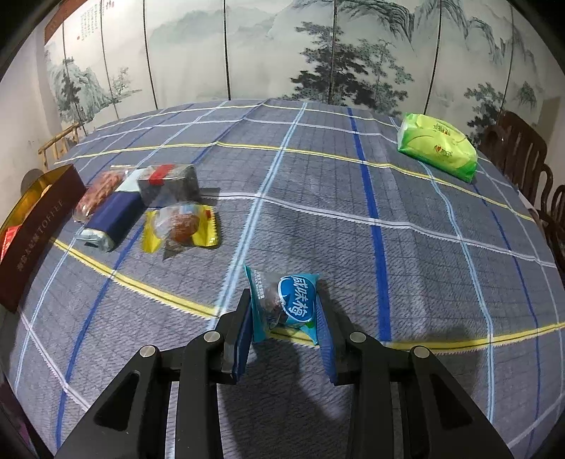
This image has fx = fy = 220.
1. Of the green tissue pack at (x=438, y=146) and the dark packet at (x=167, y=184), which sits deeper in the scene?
The green tissue pack
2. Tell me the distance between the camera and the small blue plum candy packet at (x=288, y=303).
10.8 cm
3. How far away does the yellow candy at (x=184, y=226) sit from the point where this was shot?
14.8 cm
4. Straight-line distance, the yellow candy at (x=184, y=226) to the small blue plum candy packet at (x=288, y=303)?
9.5 cm
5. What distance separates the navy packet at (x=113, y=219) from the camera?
15.9 cm
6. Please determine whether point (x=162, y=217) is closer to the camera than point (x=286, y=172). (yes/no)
Yes
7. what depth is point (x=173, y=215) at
15.0 cm
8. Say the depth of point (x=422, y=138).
24.1 cm
